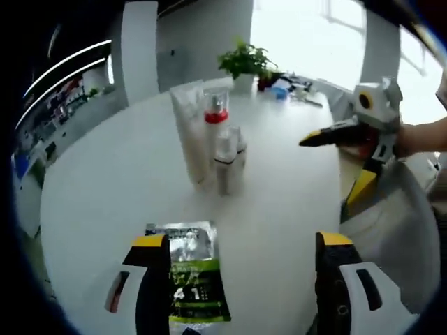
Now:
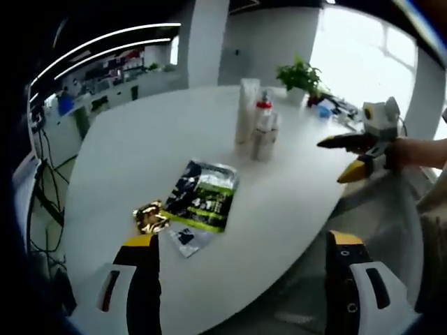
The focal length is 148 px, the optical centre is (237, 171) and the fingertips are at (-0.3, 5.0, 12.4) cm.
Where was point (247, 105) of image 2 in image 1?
[193, 126]
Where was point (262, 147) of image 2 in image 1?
[230, 180]
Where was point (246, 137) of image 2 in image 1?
[205, 169]
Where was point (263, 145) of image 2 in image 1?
[232, 177]
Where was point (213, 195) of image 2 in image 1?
[195, 278]
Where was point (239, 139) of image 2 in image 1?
[196, 177]
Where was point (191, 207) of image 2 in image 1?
[177, 303]
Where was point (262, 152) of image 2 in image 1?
[231, 184]
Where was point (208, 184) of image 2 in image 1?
[183, 263]
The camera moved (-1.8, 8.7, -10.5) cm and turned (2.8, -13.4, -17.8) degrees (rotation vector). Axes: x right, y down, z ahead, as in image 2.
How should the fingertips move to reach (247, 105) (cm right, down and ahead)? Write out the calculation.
Match in image 1: (193, 126)
Lens distortion: too large to triangulate
Depth ≈ 29.6 cm
Right of the camera ≈ 2.1 cm
Down from the camera ≈ -14.2 cm
From the fingertips = (right, down, depth) - fingertips = (2.1, -14.2, 29.6) - (-0.3, 5.0, 12.4) = (2.4, -19.2, 17.2) cm
Between the fingers? no
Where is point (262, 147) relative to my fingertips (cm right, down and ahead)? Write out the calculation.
Match in image 1: (230, 180)
Lens distortion: small
Corrected for the turn = (230, 180) rotated by (-2.8, 13.4, 17.8) degrees = (261, 190)
Parallax in y = 190 - 147 = 43 px
Pixels from centre = 190 - 171 = 19 px
Depth = (focal length * move down - pixels from centre * move ahead) / parallax = (148 * 8.7 - 19 * (-10.5)) / 43 = (1287.6 - (-199.5)) / 43 = 1487.1 / 43 = 34.6 cm
Right of the camera = (x - centre x) * depth / focal length = (262 - 237) * 34.6 / 148 = 5.8 cm
Down from the camera = (y - centre y) * depth / focal length = (147 - 171) * 34.6 / 148 = -5.6 cm
From the fingertips = (right, down, depth) - fingertips = (5.8, -5.6, 34.6) - (-0.3, 5.0, 12.4) = (6.1, -10.6, 22.2) cm
Between the fingers? no
